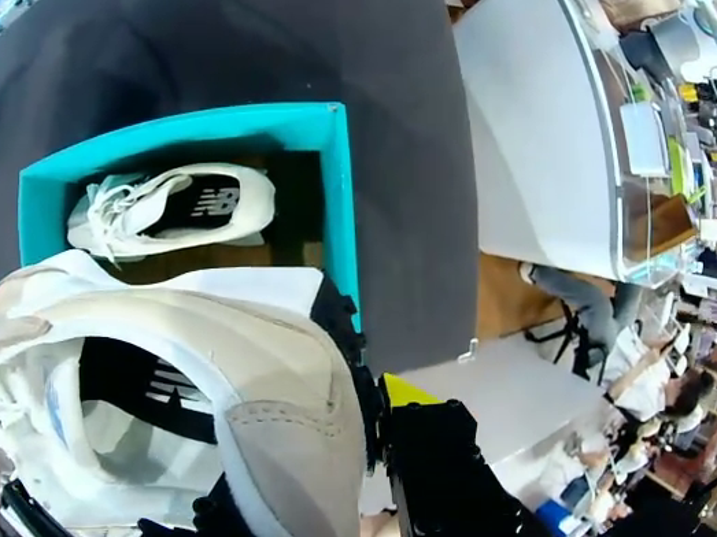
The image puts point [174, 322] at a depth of 6.5 centimetres.
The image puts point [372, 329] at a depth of 40.7 centimetres.
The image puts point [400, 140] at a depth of 37.4 centimetres.
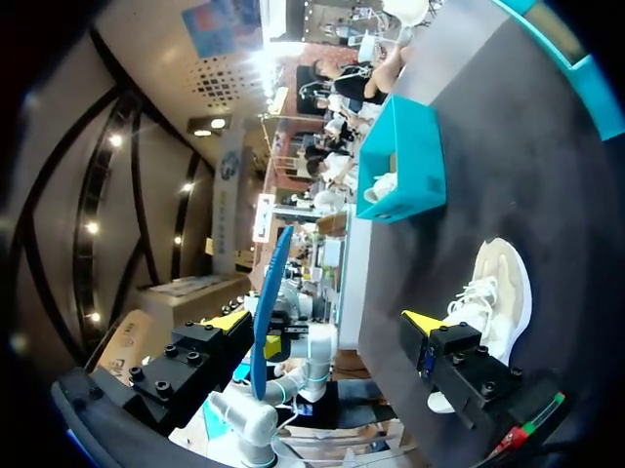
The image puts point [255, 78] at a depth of 386.2 centimetres.
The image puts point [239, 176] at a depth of 643.5 centimetres.
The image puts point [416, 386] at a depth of 40.9 centimetres.
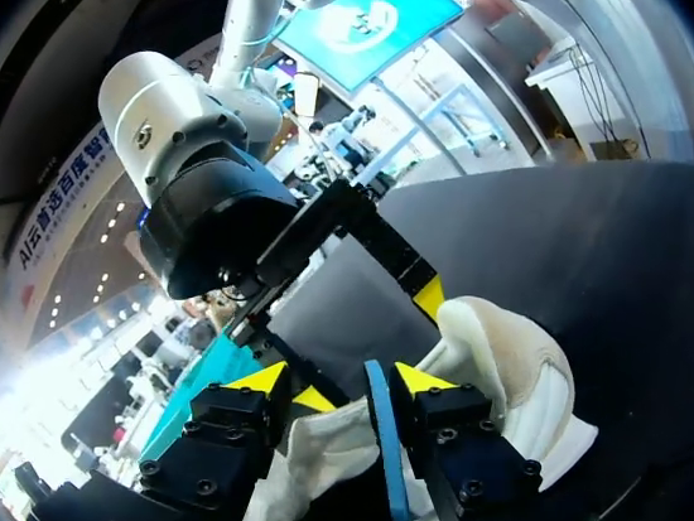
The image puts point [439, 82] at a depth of 271.9 centimetres.
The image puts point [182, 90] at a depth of 14.1 centimetres.
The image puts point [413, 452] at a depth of 7.4 centimetres.
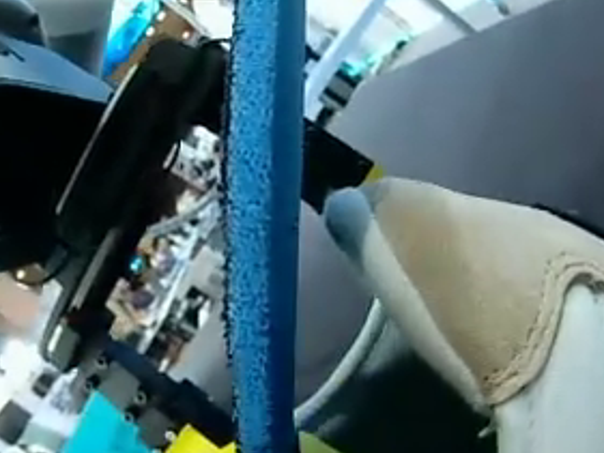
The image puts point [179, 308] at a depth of 327.8 centimetres.
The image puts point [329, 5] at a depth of 411.3 centimetres.
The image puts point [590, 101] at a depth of 22.0 centimetres.
